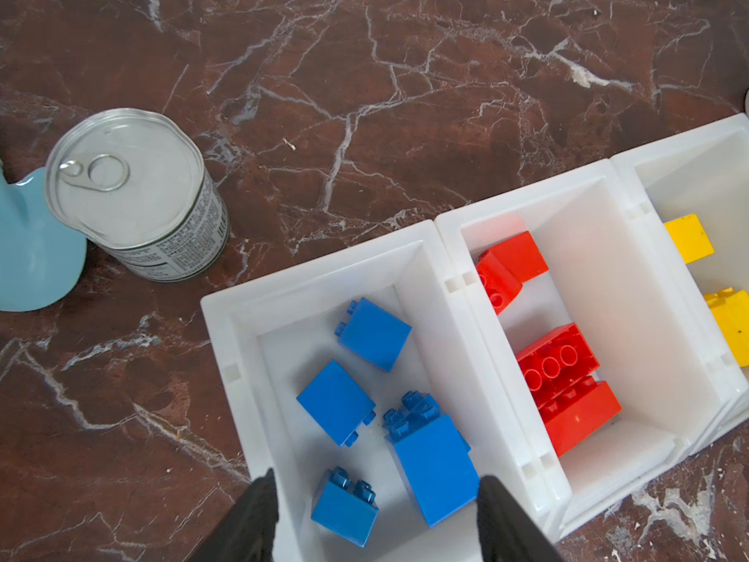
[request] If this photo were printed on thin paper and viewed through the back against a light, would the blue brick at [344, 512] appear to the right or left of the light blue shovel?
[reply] left
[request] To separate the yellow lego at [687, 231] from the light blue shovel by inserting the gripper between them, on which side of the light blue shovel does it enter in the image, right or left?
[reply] right
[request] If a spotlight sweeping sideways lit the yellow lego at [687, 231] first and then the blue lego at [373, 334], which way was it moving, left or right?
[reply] left
